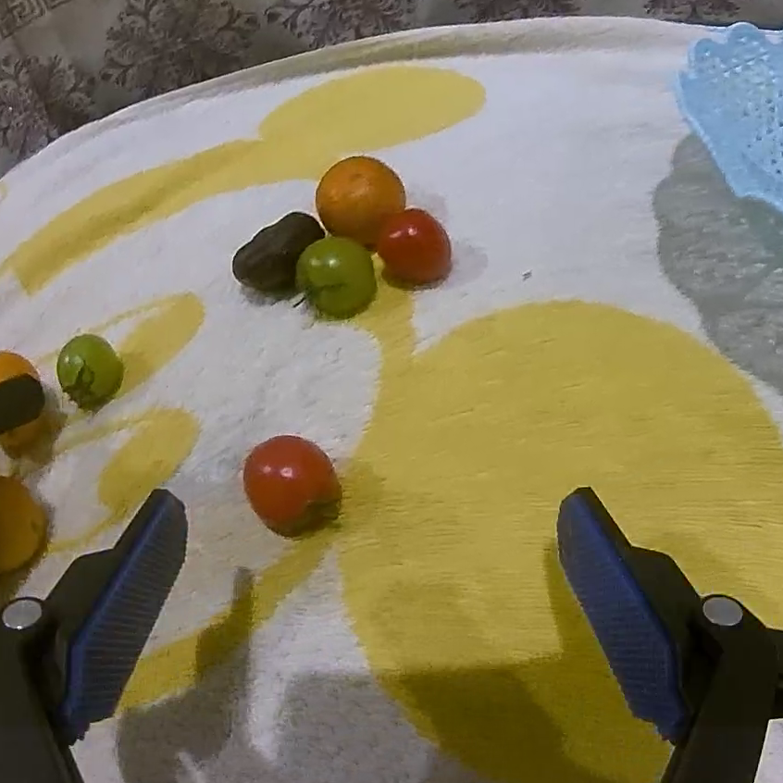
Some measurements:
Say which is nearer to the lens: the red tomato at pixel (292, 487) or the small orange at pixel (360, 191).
red tomato

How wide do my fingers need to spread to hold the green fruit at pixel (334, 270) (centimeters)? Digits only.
2.9

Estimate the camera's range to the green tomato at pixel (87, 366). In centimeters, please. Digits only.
20.9

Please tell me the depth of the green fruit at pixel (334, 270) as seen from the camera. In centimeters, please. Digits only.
20.6

